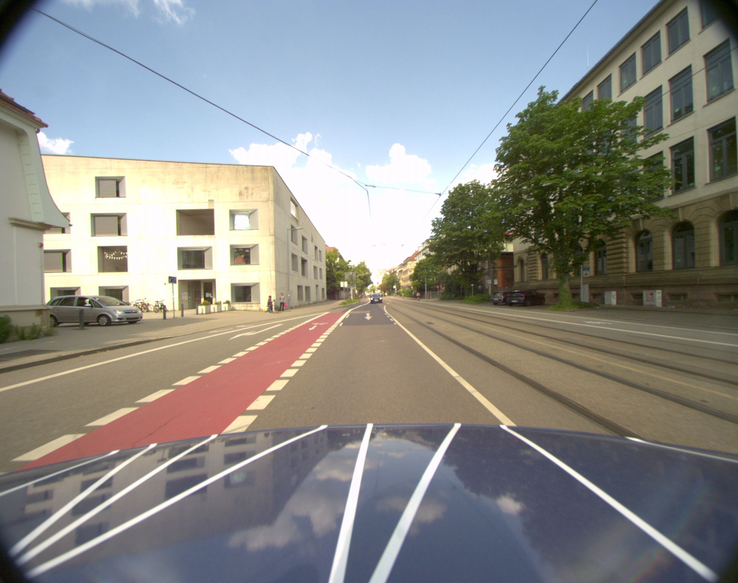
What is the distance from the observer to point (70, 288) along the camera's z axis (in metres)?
24.2

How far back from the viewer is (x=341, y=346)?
8201mm

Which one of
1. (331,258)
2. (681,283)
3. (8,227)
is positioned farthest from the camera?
(331,258)

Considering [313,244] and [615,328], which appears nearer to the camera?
[615,328]

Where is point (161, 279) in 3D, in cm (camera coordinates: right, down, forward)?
(-1947, -139, 2413)

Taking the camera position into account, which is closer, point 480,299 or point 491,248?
point 491,248

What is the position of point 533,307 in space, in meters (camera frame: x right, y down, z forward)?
(14.06, 1.16, 22.39)

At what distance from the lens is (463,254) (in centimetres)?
3449

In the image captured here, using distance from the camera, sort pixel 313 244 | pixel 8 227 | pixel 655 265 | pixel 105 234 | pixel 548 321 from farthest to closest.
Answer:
1. pixel 313 244
2. pixel 105 234
3. pixel 655 265
4. pixel 548 321
5. pixel 8 227

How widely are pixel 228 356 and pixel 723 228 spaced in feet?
82.5

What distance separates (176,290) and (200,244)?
15.9 ft

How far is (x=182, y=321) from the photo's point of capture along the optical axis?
16.2m

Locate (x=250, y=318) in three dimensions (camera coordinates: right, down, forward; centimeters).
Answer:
(-886, 176, 1915)

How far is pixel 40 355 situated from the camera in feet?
25.3

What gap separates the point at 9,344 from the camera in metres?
8.83

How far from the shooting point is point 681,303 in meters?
15.9

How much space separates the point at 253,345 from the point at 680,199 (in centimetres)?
2534

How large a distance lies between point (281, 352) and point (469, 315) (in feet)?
42.1

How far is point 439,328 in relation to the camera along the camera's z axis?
1136 cm

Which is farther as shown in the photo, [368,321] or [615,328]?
[368,321]

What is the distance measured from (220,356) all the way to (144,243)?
80.4 ft

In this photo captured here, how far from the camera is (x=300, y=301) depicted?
32509 millimetres

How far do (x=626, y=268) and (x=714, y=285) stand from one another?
5.21 meters
